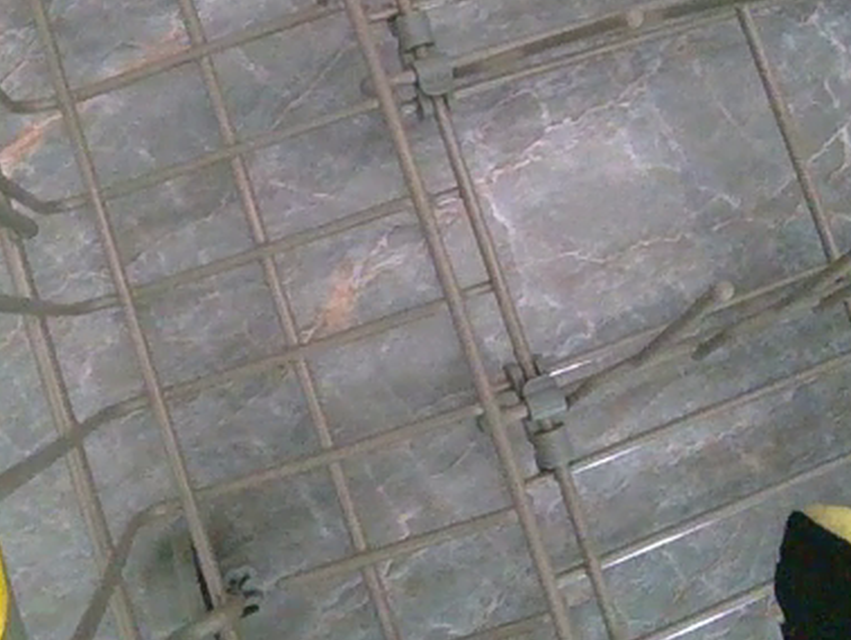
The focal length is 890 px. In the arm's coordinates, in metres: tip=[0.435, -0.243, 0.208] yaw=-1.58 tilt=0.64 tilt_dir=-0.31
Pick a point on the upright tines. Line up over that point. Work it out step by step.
Upright tines: at (687, 316)
Going straight down, the gripper lands at: (269, 433)
Offset right in the picture ≈ 0.142 m
Offset up in the picture ≈ 0.035 m
Picture right, in the arm's axes = (cos(yaw), sin(yaw)) = (cos(-1.58), sin(-1.58)) = (-0.009, -1.000)
Picture up, in the arm's axes = (-sin(yaw), cos(yaw)) = (1.000, -0.009)
Move = offset right × picture right + offset up × picture up = 0.142 × (-0.009, -1.000) + 0.035 × (1.000, -0.009) = (0.034, -0.142) m
New position = tip + move = (0.435, -0.243) + (0.034, -0.142) = (0.469, -0.385) m
Distance to move = √(0.034² + (-0.142)²) = 0.146 m
Lined up to begin with (within 0.02 m)? 0.146 ≥ 0.02, so no
